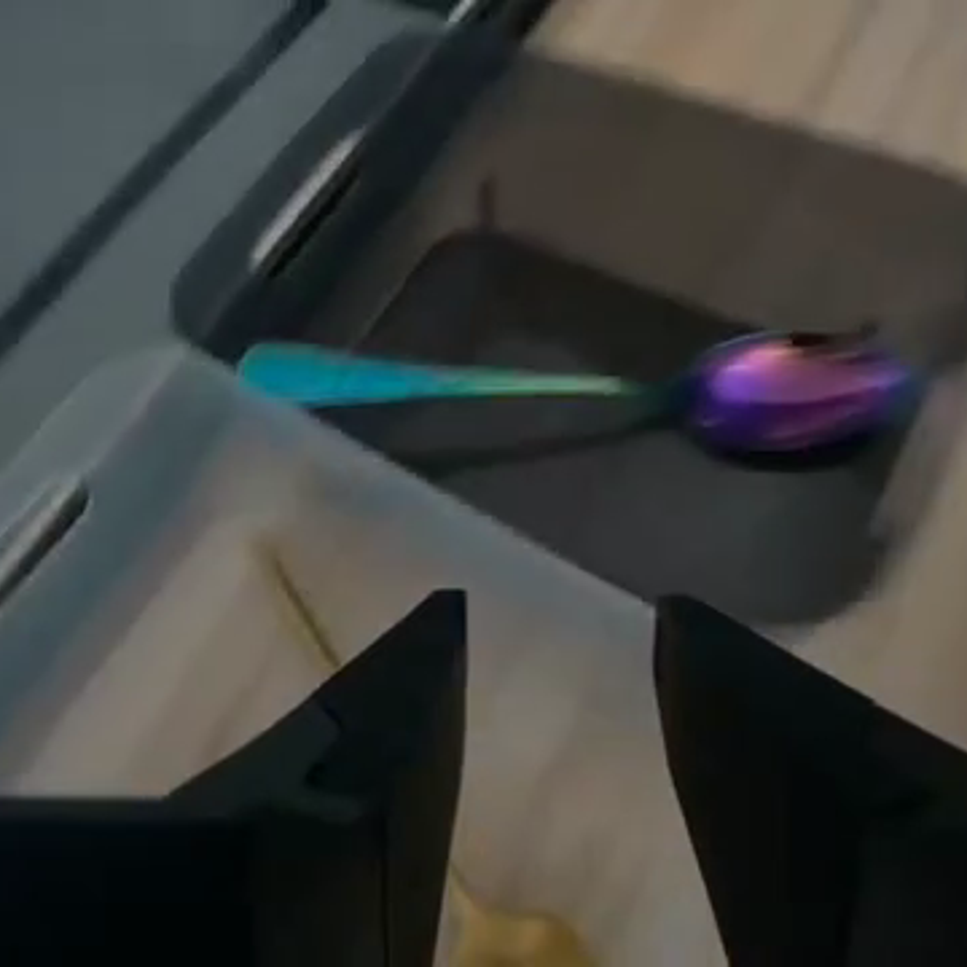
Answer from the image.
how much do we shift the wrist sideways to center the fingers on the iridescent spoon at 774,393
right by 0.074 metres
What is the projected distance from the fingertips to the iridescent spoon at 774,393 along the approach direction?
roughly 0.163 metres
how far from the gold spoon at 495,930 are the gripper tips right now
roughly 0.150 metres
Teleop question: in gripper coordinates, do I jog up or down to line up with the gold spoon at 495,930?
down
